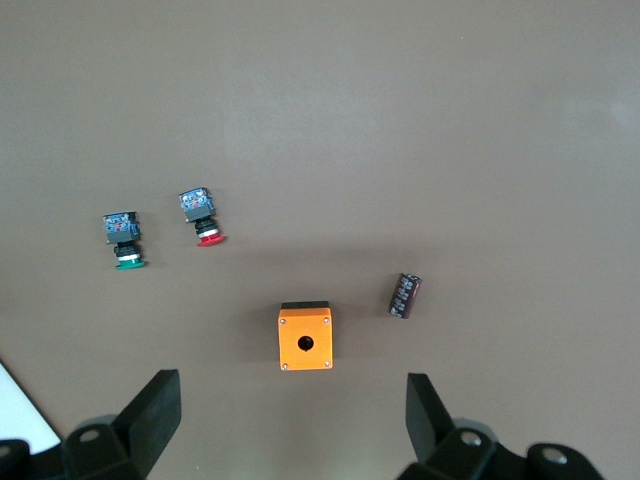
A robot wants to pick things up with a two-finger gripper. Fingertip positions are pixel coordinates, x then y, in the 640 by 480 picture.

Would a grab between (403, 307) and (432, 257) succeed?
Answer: No

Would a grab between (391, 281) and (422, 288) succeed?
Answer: Yes

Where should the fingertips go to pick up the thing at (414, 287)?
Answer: [[388, 288], [418, 298]]

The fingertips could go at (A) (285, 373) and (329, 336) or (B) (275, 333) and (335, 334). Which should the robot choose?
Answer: B

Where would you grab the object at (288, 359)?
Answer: [[274, 334], [336, 333]]

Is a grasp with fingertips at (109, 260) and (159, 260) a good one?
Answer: Yes

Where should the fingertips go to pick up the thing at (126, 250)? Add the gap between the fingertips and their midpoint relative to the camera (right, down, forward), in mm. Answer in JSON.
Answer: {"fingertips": [[118, 208], [139, 268]], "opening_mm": 89, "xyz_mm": [-276, -3, 549]}

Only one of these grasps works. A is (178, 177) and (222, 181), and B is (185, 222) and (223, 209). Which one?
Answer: B

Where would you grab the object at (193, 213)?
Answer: [[180, 225], [228, 203]]

